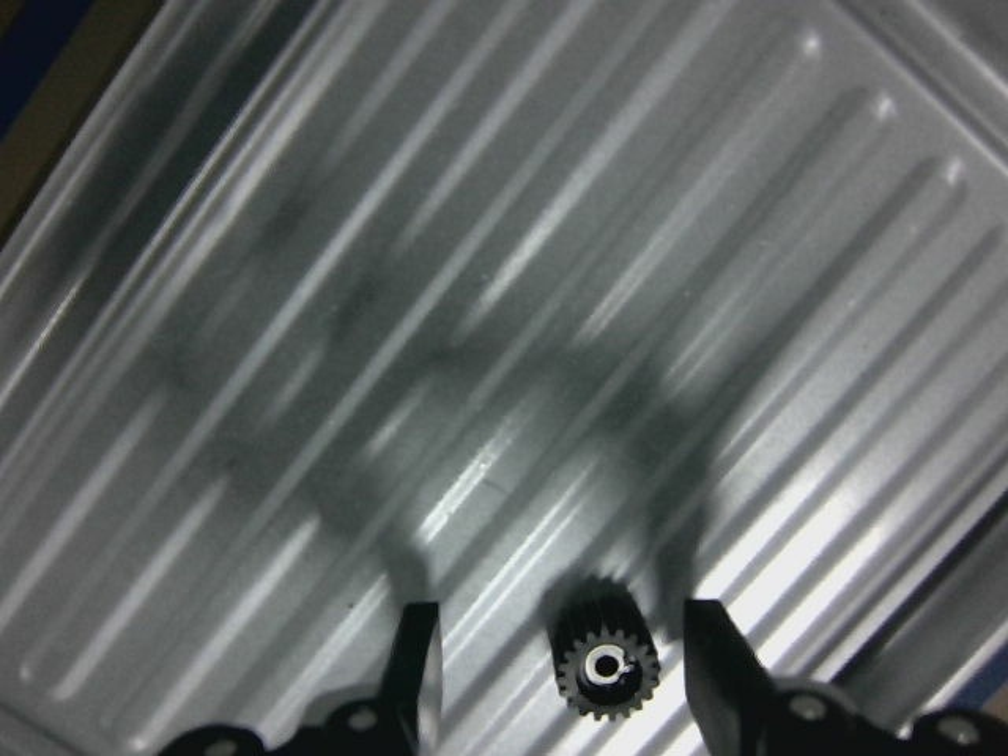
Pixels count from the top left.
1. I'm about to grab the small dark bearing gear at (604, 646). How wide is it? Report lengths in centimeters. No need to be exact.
2
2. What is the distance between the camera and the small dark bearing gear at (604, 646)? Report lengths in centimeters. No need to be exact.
15
